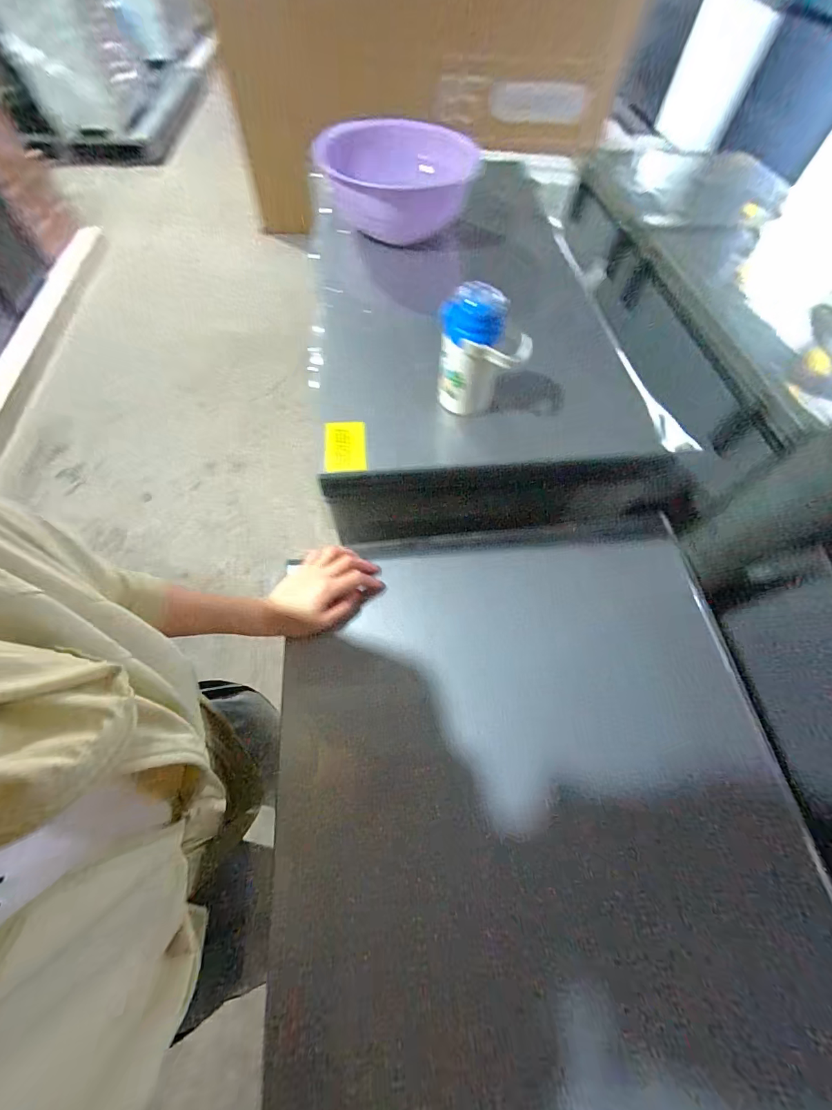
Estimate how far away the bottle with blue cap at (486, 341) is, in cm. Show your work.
Opposite edges: (479, 281), (479, 414)
Real size: about 20.2 cm
Size in pixels = 414 - 281 = 133 px
Focal length: about 390 px
Depth = focal length * real size / size in pixels = 390 * 20.2 / 133 = 59.2 cm
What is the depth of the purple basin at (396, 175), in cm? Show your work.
Opposite edges: (311, 162), (481, 162)
Real size: about 40.3 cm
Size in pixels = 481 - 311 = 170 px
Depth = focal length * real size / size in pixels = 390 * 40.3 / 170 = 92.5 cm
